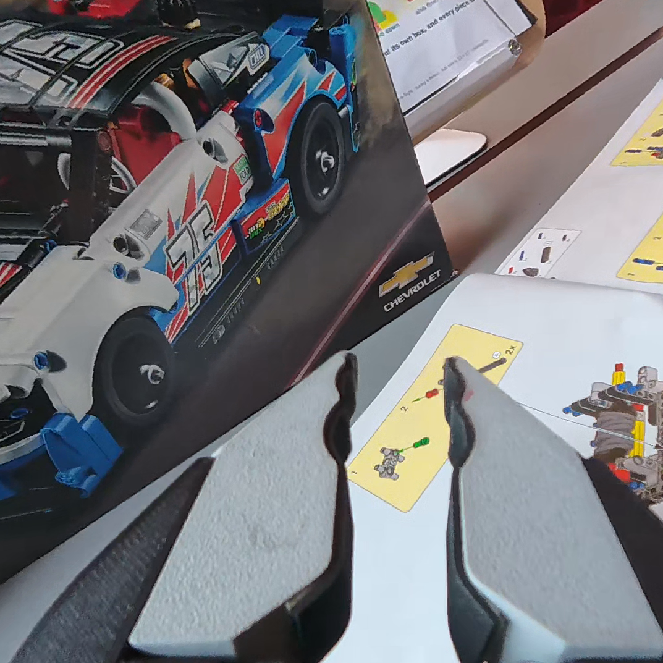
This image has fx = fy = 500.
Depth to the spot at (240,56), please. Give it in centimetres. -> around 25.5 centimetres
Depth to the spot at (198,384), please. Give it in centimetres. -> around 30.5 centimetres
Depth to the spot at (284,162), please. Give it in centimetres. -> around 27.9 centimetres
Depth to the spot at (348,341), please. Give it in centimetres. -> around 33.1 centimetres
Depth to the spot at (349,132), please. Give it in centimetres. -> around 28.4 centimetres
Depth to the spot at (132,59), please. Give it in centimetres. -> around 24.3 centimetres
